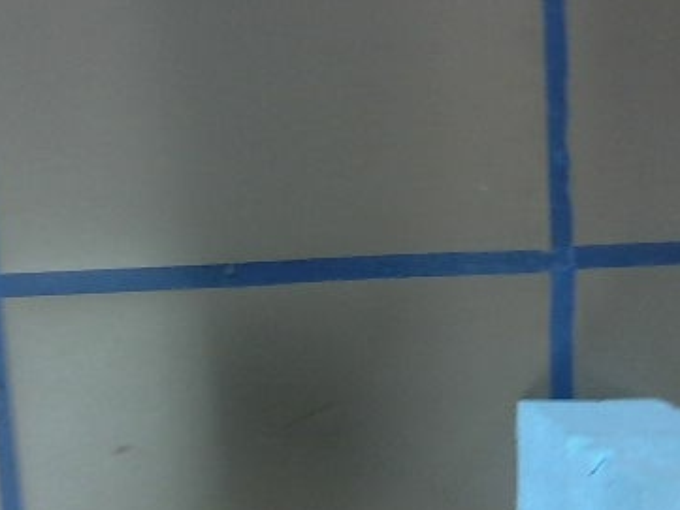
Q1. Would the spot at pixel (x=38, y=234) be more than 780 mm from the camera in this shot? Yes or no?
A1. no

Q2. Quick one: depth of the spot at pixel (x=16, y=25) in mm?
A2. approx. 352 mm

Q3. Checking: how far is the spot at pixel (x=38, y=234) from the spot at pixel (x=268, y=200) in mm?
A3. approx. 96 mm

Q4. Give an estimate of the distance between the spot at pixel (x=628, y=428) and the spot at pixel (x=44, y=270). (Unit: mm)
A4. approx. 240 mm

